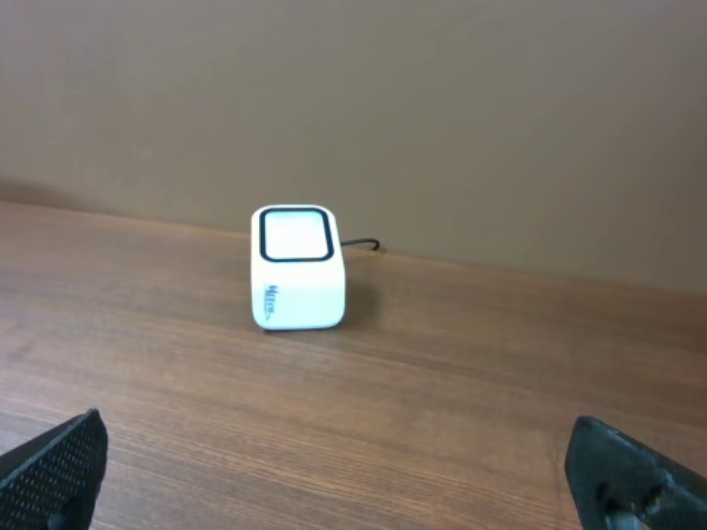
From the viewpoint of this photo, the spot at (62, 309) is 18.6 in away.
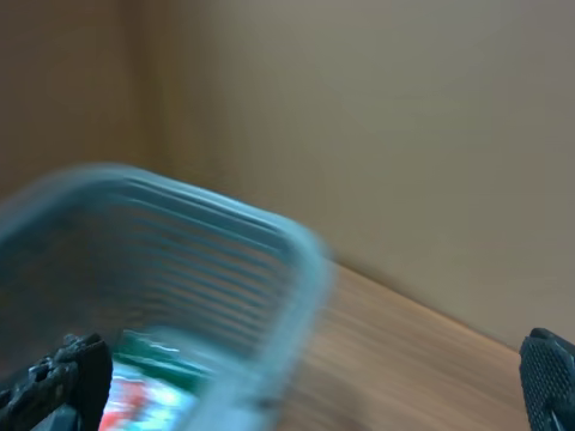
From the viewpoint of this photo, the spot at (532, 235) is 18.9 in away.
